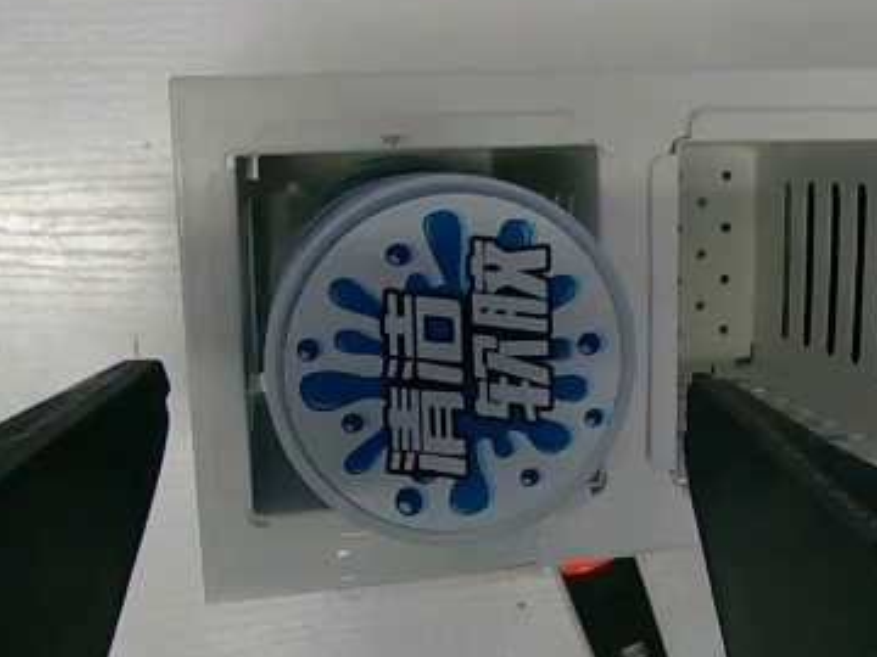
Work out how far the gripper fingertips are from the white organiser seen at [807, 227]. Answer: 0.180 meters
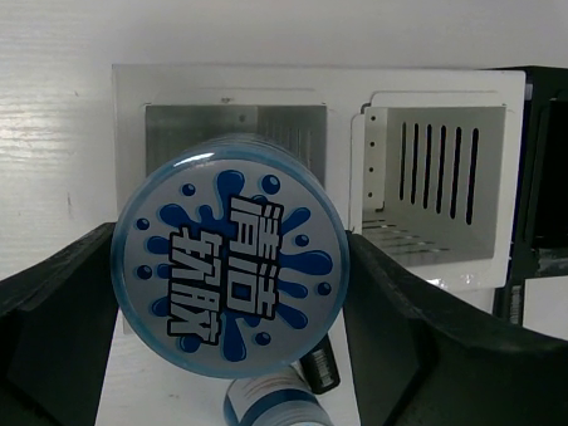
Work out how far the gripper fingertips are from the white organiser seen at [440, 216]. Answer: 0.169 meters
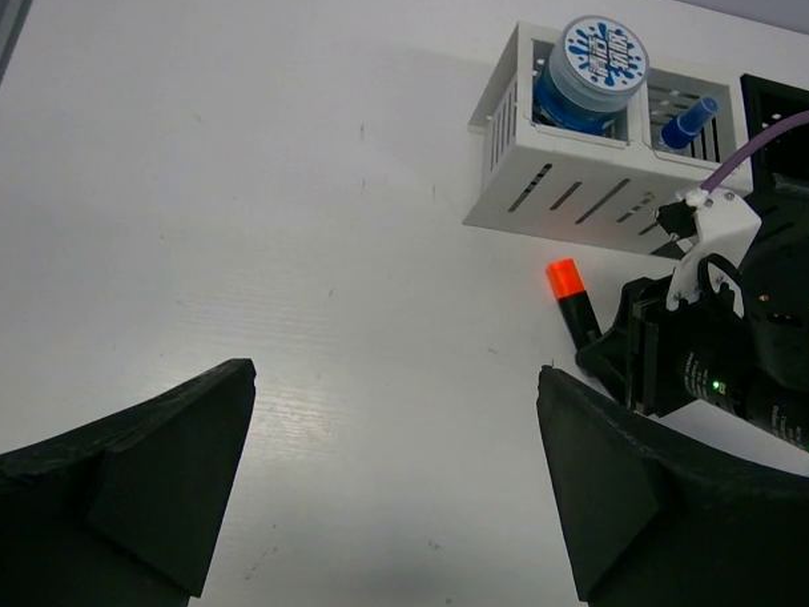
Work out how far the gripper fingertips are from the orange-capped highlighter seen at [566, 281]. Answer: 0.335 meters
